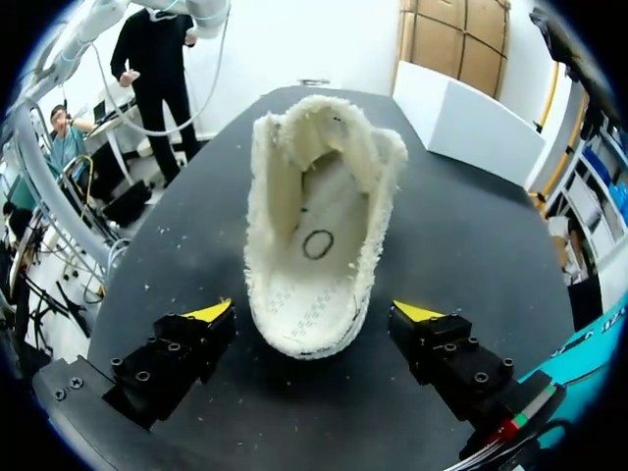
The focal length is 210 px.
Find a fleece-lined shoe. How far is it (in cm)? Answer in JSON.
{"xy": [318, 215], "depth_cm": 18.9}
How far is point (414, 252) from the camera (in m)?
0.18
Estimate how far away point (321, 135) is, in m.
0.16
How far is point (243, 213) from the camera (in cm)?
20.3
